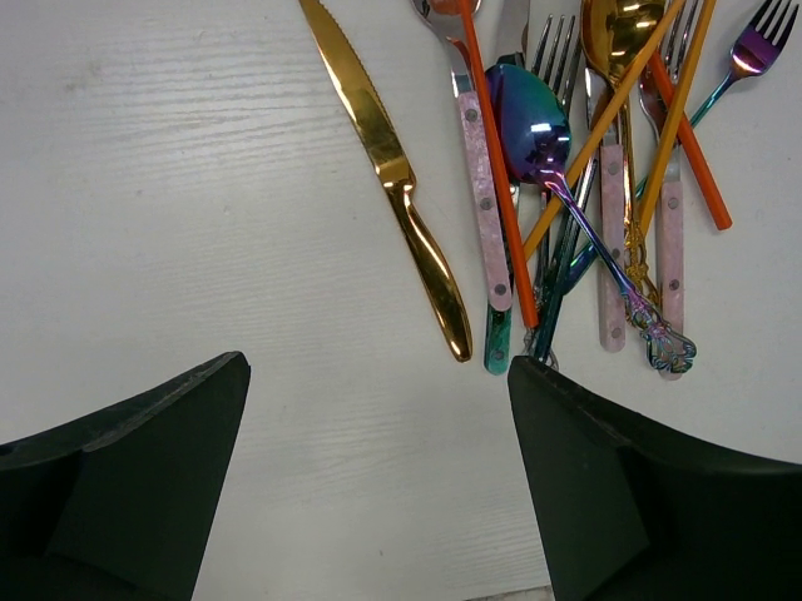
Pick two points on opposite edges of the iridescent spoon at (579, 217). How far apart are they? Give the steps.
Real span ≈ 19.7 cm
Edge pixels: (495, 67), (664, 369)
Span in the image = √((664 − 495)² + (369 − 67)²) = 346 px
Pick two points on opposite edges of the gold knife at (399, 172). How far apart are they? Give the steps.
Real span ≈ 1.7 cm
Edge pixels: (381, 181), (411, 167)
Span in the image = √((411 − 381)² + (181 − 167)²) = 33 px
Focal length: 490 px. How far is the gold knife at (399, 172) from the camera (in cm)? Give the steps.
Distance from the camera = focal length × real span / span in the image = 490 × 1.7 / 33 = 25.2 cm
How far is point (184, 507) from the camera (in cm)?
10.8
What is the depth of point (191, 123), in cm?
25.1
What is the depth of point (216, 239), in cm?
26.0
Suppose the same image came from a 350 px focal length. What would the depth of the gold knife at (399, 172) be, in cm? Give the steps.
Distance from the camera = focal length × real span / span in the image = 350 × 1.7 / 33 = 18.0 cm
